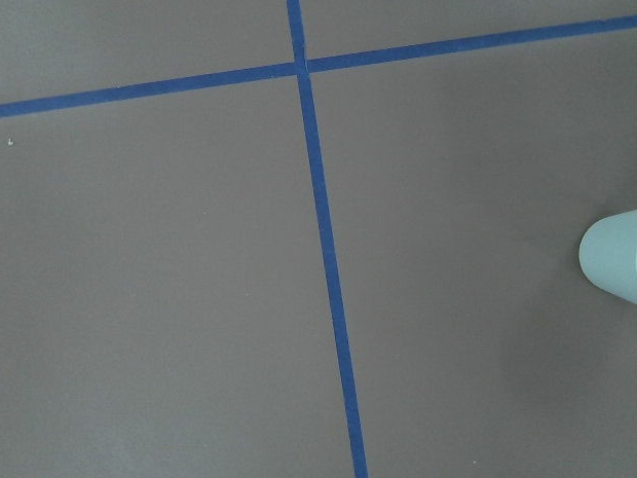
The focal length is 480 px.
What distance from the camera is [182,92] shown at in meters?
0.360

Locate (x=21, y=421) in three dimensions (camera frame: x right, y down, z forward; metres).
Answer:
(-0.229, 0.141, 0.365)

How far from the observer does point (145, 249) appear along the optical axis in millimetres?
363

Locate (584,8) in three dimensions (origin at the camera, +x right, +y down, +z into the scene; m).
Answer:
(0.202, -0.175, 0.362)

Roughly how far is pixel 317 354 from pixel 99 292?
0.570 ft

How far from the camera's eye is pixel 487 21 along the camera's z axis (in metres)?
0.362

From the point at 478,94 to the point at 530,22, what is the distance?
67 millimetres

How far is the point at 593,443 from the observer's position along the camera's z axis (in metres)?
0.372

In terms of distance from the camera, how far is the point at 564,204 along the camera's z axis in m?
0.366

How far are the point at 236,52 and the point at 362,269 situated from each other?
190 mm

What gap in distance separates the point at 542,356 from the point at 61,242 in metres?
0.380

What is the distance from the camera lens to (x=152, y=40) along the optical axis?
1.177 ft

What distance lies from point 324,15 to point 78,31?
185 millimetres

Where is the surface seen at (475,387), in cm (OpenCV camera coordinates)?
(12.2, 11.5, 37.0)

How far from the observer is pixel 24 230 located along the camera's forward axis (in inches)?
14.22

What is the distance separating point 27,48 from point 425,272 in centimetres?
34.6

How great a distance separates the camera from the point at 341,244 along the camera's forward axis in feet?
1.198

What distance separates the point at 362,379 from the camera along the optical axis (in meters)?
0.368
